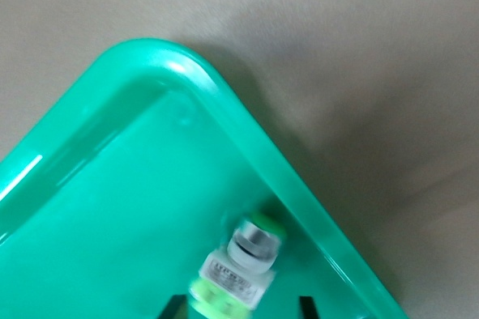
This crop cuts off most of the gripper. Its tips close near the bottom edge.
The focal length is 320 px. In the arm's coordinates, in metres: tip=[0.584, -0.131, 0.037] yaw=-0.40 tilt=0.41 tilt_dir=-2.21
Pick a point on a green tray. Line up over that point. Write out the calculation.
Green tray: at (98, 198)
Going straight down, the gripper lands at: (247, 285)
Gap right in the picture ≈ -0.093 m
Gap up in the picture ≈ 0.042 m
Picture right, in the arm's axes = (cos(yaw), sin(yaw)) = (cos(-0.40), sin(-0.40)) = (0.921, -0.389)
Picture up, in the arm's axes = (-sin(yaw), cos(yaw)) = (0.389, 0.921)
Move = gap right × picture right + gap up × picture up = -0.093 × (0.921, -0.389) + 0.042 × (0.389, 0.921) = (-0.069, 0.075) m
Target = tip + move = (0.584, -0.131) + (-0.069, 0.075) = (0.515, -0.056) m
Length of the move = √((-0.069)² + 0.075²) = 0.102 m
Lined up before the move (within 0.02 m)? 0.102 ≥ 0.02, so no
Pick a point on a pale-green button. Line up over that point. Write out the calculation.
Pale-green button: at (239, 274)
Going straight down, the gripper lands at: (247, 285)
Gap right in the picture ≈ -0.005 m
Gap up in the picture ≈ 0.006 m
Picture right, in the arm's axes = (cos(yaw), sin(yaw)) = (cos(-0.40), sin(-0.40)) = (0.921, -0.389)
Picture up, in the arm's axes = (-sin(yaw), cos(yaw)) = (0.389, 0.921)
Move = gap right × picture right + gap up × picture up = -0.005 × (0.921, -0.389) + 0.006 × (0.389, 0.921) = (-0.002, 0.007) m
Target = tip + move = (0.584, -0.131) + (-0.002, 0.007) = (0.582, -0.124) m
Length of the move = √((-0.002)² + 0.007²) = 0.007 m
Lined up before the move (within 0.02 m)? 0.007 < 0.02, so yes
